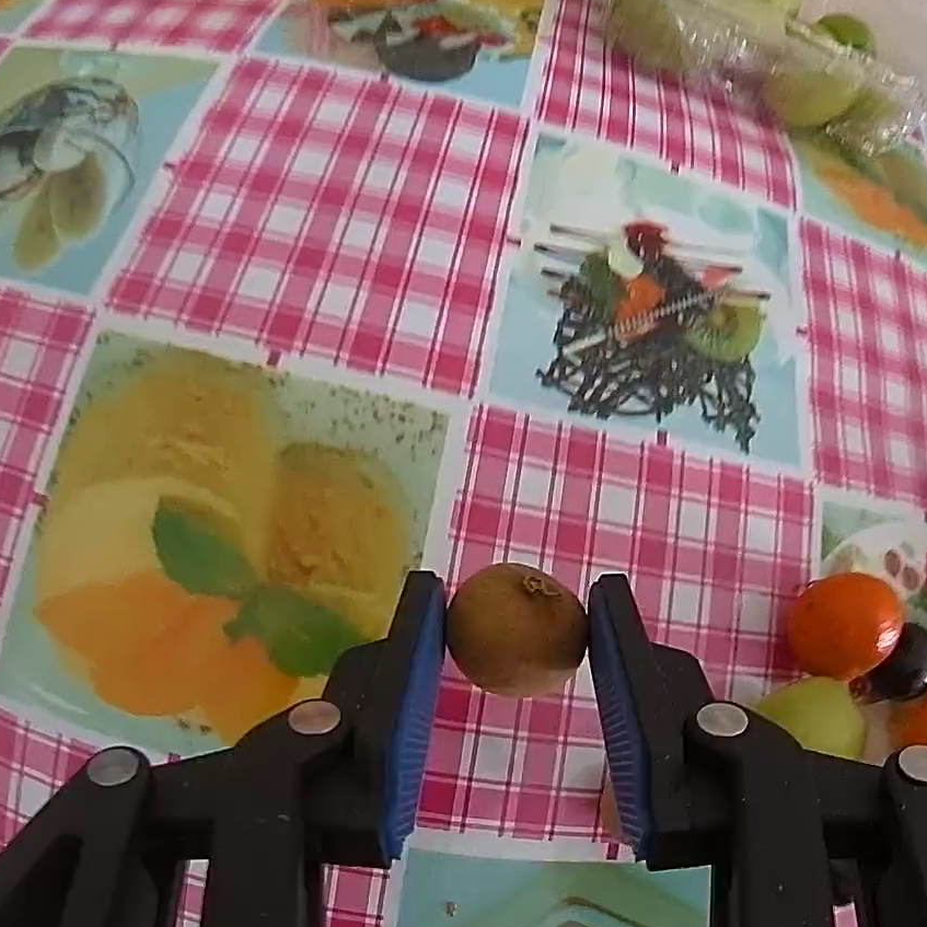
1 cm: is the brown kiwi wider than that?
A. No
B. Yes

B

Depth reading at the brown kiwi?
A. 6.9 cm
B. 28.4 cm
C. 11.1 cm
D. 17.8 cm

C

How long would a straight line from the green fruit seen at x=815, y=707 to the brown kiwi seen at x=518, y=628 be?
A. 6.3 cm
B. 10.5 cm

B

